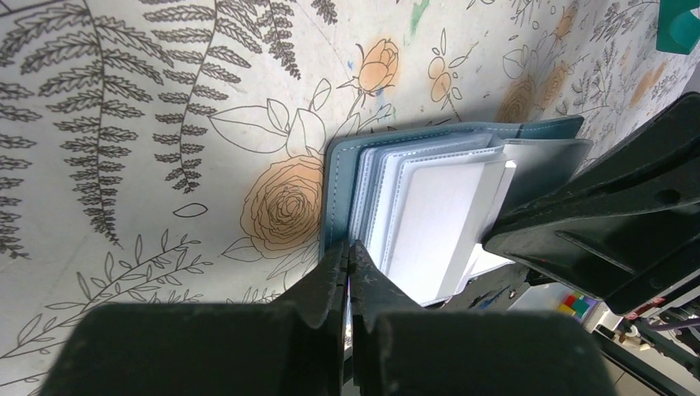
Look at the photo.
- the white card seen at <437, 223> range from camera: 155 mm
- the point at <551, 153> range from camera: 174 mm
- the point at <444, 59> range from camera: 143 mm
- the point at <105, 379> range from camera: 30 mm
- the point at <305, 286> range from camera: 93 mm
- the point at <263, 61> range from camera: 96 mm
